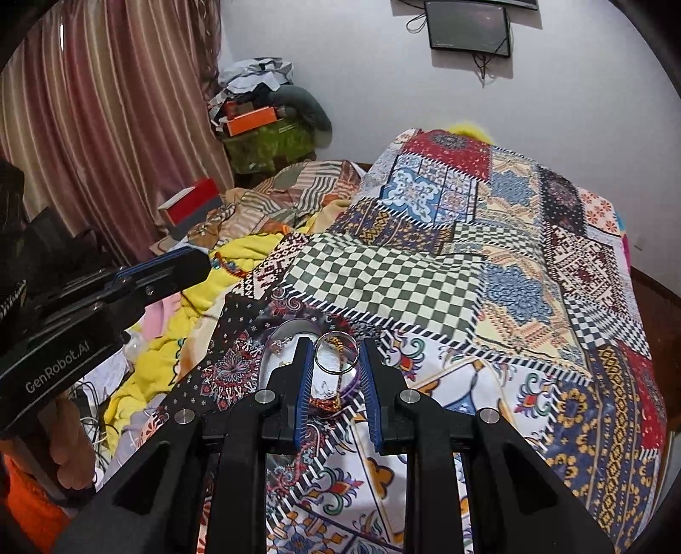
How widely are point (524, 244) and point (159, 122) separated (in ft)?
6.307

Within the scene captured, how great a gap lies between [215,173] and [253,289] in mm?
1568

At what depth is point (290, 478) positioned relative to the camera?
0.609 feet

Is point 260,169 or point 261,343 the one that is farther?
point 260,169

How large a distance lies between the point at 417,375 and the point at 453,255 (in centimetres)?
22.8

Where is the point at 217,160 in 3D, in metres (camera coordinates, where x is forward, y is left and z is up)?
(1.524, 0.770, 0.819)

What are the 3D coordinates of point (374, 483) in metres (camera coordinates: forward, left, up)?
(0.177, -0.037, -0.174)

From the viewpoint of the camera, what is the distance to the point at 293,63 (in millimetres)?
1259

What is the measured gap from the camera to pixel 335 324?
0.304 m

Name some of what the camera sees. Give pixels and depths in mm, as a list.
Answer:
- white back wall [362,64]: 1096 mm

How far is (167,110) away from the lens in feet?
3.874

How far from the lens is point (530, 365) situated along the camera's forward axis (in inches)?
7.74

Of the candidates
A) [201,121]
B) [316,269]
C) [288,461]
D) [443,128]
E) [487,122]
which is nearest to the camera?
[288,461]

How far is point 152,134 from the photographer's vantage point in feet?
3.901

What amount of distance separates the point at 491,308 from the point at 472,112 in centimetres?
128.0

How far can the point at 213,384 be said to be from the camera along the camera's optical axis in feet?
0.856

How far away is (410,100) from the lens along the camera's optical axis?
1138 mm

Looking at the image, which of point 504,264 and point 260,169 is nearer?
point 504,264
